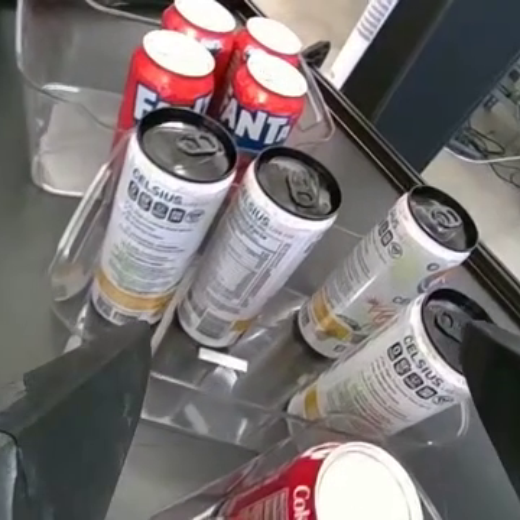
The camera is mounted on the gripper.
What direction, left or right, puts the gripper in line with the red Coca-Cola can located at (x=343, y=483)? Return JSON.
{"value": "right"}
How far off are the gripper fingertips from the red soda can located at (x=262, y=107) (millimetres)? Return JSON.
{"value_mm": 311}
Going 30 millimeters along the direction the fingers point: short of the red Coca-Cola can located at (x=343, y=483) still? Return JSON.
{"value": true}
